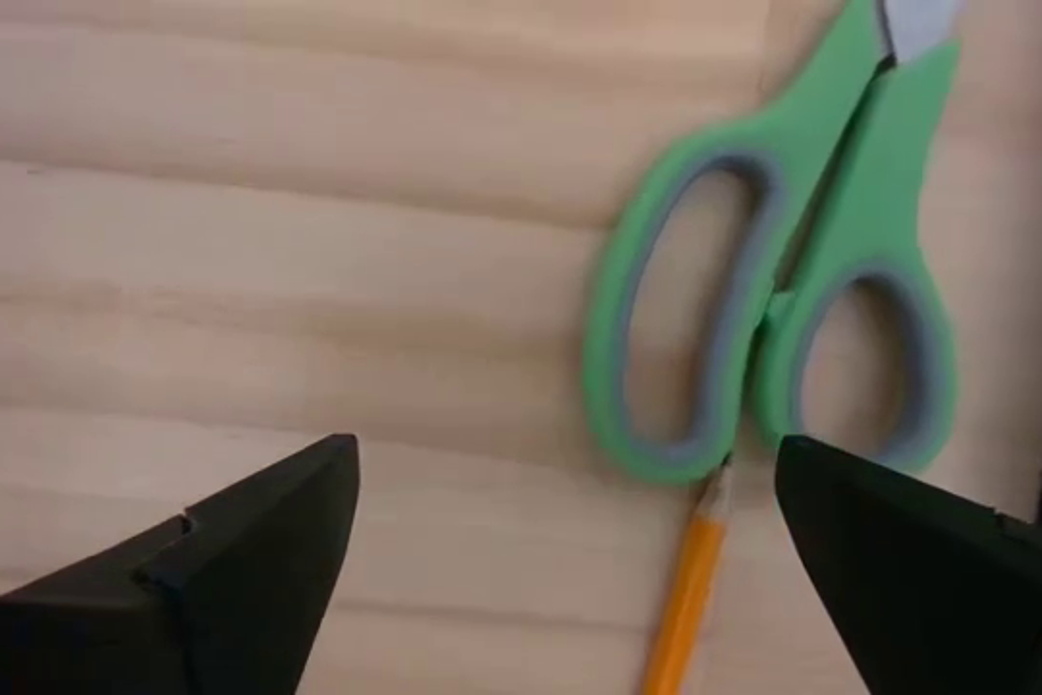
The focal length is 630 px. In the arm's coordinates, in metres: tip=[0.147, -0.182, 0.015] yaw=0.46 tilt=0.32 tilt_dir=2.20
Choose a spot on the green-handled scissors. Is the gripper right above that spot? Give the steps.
Green-handled scissors: at (782, 309)
Spot straight below the gripper: (571, 435)
Offset right in the image ~ 0.041 m
Offset up in the image ~ 0.027 m
Image right, in the arm's axes = (cos(yaw), sin(yaw)) = (cos(0.46), sin(0.46)) = (0.896, 0.444)
Image up, in the arm's axes = (-sin(yaw), cos(yaw)) = (-0.444, 0.896)
Move = offset right * image right + offset up * image up = 0.041 * (0.896, 0.444) + 0.027 * (-0.444, 0.896) = (0.025, 0.042) m
Target = tip + move = (0.147, -0.182) + (0.025, 0.042) = (0.172, -0.140) m
Length of the move = sqrt(0.025**2 + 0.042**2) = 0.049 m
Lined up (within 0.02 m)? 0.049 >= 0.02, so no
